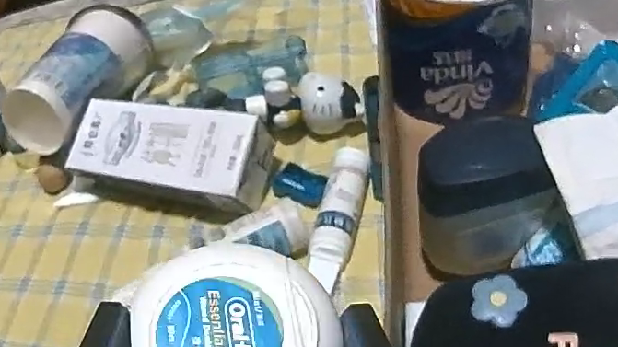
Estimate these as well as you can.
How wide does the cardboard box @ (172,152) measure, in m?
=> 0.059
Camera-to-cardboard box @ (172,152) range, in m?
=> 0.347
